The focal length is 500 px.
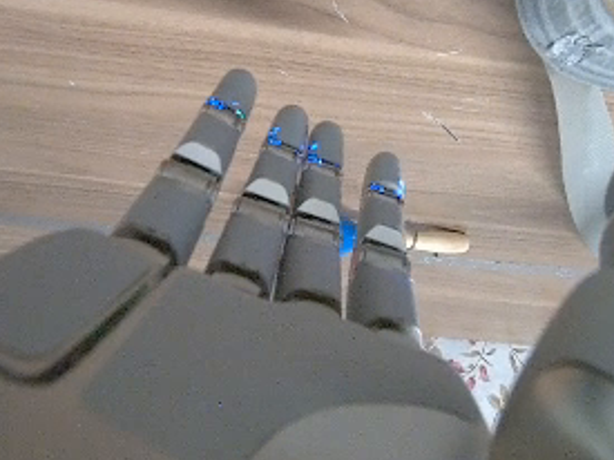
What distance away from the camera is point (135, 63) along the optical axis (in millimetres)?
283

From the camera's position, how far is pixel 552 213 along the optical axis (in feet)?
1.279

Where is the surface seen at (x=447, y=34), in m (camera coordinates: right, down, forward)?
(0.072, -0.092, 0.243)

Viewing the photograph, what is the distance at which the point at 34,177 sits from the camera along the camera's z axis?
0.405 meters

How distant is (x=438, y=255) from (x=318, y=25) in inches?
11.37

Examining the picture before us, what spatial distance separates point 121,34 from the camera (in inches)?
10.40

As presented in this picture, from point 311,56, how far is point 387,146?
0.090 meters

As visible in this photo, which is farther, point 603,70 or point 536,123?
point 536,123

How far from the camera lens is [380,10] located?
0.233 m

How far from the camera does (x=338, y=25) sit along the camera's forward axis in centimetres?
24.5

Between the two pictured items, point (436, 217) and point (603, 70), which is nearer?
point (603, 70)

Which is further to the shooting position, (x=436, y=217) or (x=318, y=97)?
(x=436, y=217)

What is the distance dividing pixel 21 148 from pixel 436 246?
0.328m

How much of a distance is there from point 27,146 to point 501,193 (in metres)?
0.350

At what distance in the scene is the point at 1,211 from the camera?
1.524 ft

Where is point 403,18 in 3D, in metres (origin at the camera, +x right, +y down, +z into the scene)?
(0.048, -0.097, 0.237)

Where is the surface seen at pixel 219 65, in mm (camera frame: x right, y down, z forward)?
(-48, -86, 278)

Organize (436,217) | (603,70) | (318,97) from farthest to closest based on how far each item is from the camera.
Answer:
(436,217)
(318,97)
(603,70)

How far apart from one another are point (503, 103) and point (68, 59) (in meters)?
0.253

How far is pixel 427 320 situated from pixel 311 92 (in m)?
0.443

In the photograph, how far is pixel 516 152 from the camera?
1.065 feet

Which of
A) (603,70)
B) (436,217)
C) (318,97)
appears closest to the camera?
(603,70)

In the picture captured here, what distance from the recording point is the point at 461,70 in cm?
26.3
